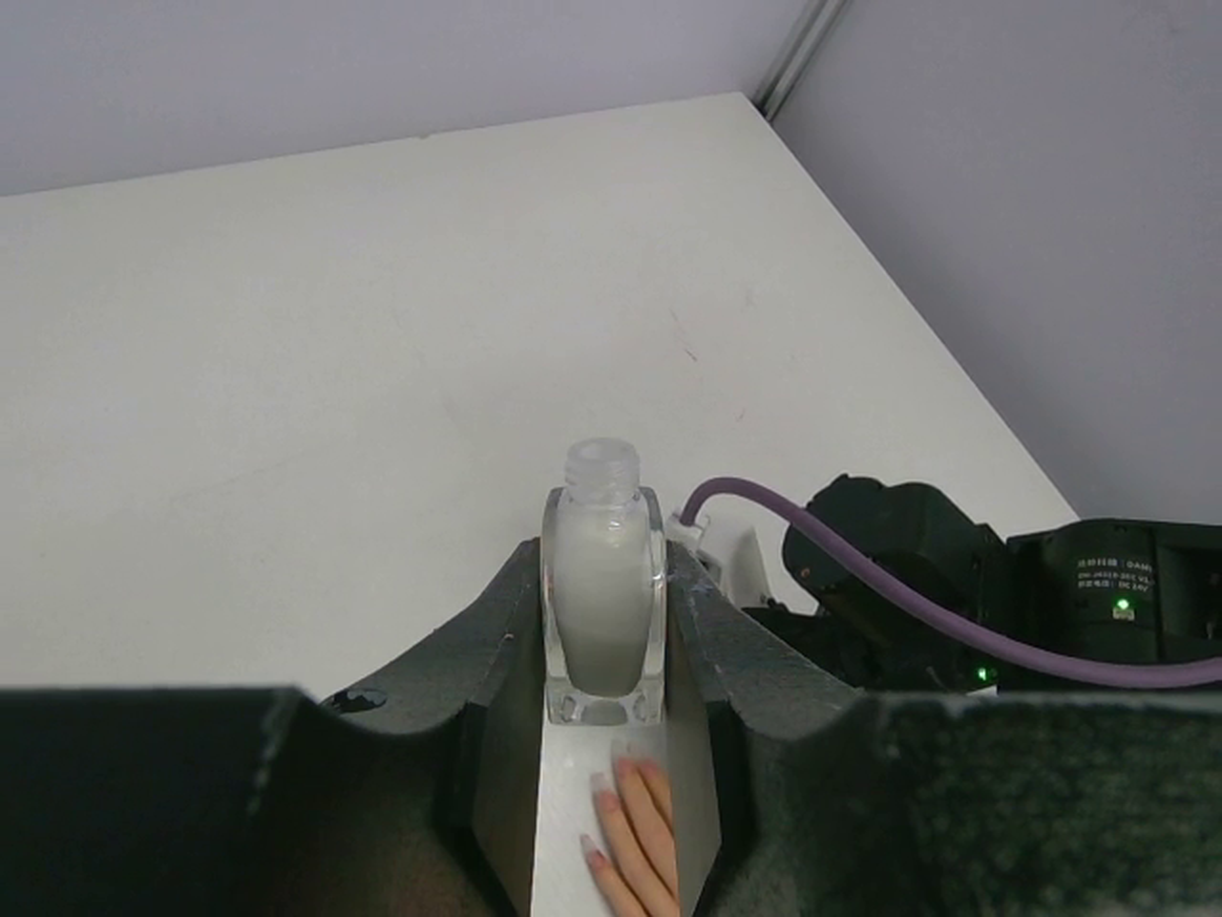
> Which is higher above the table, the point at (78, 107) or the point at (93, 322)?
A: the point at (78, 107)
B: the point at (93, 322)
A
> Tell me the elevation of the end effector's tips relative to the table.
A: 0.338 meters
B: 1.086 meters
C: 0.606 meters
A
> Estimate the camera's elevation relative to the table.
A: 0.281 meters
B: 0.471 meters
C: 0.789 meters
B
